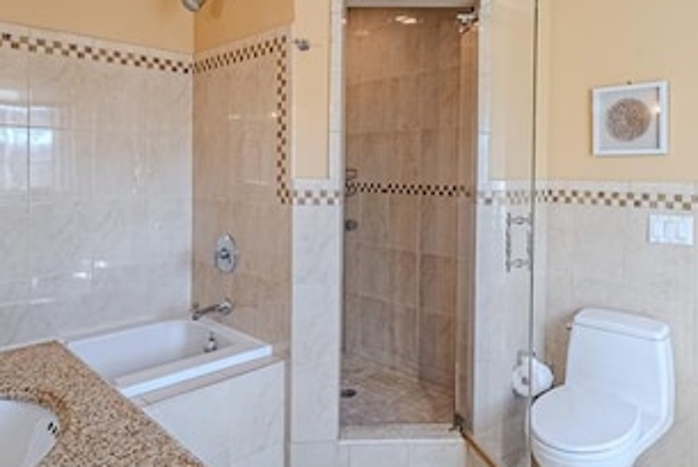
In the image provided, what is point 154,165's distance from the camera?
2.80 m

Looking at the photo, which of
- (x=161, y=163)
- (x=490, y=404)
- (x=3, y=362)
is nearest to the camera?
(x=3, y=362)

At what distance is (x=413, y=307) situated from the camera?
315cm

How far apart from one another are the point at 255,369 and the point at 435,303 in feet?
3.70

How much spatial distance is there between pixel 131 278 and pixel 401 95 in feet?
5.67

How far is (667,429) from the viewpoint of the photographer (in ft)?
6.62

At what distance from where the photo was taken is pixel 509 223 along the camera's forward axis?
213cm

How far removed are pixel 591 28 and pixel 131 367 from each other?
260cm

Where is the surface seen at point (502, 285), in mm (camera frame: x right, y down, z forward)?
(652, 199, 2203)

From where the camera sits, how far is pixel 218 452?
2199mm

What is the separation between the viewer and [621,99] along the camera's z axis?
207 cm

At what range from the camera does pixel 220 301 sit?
2747mm

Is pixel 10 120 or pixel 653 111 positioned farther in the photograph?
pixel 10 120

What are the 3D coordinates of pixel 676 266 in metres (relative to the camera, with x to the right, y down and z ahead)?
(1.30, 0.12, 2.00)

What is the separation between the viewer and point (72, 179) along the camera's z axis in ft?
8.42

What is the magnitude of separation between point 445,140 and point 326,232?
0.95 meters

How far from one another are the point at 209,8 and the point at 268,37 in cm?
60

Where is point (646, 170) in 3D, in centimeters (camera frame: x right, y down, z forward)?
(122, -26, 204)

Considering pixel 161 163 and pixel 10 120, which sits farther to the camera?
pixel 161 163

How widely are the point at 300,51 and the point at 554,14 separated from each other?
1.17m

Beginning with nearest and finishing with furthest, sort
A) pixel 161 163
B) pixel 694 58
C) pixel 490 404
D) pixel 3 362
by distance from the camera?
pixel 3 362
pixel 694 58
pixel 490 404
pixel 161 163

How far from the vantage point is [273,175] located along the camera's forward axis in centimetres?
236
